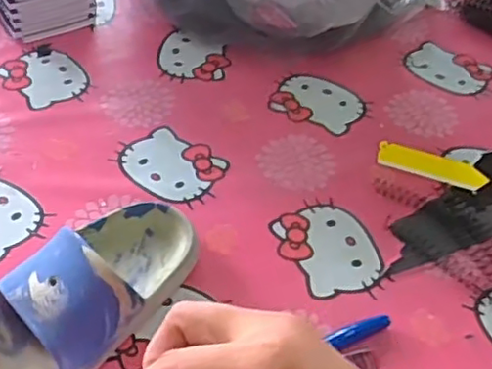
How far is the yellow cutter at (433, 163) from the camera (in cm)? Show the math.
Edges: (378, 151), (489, 183)
Physical size across the line of sight ≈ 10.0 cm
Size in pixels = √((489 − 378)² + (183 − 151)²) = 116 px
Focal length ≈ 630 px
Depth = focal length × physical size ÷ size in pixels = 630 × 10.0 ÷ 116 = 54.3 cm
